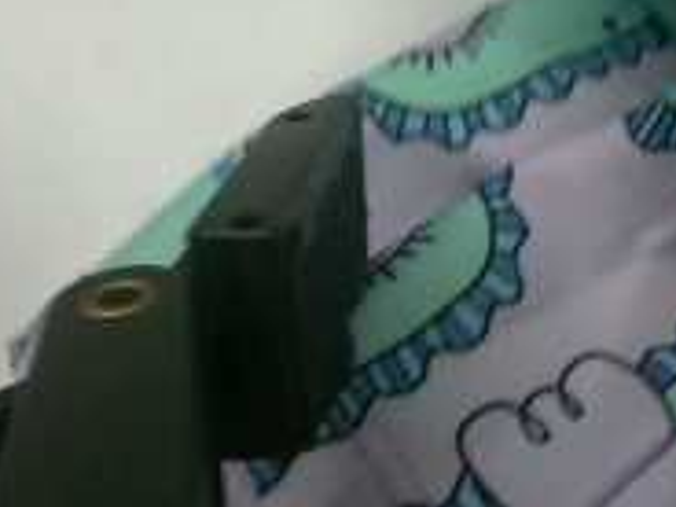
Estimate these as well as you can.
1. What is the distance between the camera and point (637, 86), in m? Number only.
0.112
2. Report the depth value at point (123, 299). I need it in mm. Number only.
79
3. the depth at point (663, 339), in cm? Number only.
9.6
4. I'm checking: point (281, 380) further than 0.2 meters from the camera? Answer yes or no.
No
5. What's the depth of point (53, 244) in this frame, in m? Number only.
0.137
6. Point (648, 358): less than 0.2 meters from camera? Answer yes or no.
Yes
